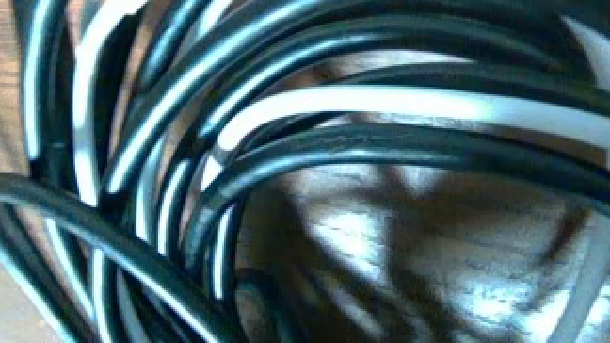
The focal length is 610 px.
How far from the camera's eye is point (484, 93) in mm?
74

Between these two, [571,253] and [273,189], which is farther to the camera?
[273,189]

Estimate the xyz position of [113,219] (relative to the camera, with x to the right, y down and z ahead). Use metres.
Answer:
(-0.034, 0.009, 0.106)

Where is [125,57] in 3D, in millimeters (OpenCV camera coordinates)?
(-32, -20, 110)

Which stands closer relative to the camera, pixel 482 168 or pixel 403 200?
pixel 482 168

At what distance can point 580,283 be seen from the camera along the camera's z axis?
0.084 metres

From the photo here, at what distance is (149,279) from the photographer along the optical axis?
96mm

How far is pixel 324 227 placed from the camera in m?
0.112

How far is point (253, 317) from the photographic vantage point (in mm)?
122

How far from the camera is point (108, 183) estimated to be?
4.10 inches

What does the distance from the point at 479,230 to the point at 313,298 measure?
0.124 ft

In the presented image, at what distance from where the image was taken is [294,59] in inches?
3.51

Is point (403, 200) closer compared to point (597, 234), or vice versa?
point (597, 234)

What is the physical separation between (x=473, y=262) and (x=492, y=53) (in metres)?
0.035

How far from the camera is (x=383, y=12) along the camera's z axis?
0.280 feet

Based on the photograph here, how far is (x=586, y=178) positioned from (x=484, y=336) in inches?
1.59

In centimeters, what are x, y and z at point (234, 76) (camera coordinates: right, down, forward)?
(-1.1, -1.4, 9.4)

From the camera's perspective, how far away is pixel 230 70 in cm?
9.4

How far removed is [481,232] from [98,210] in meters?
0.065
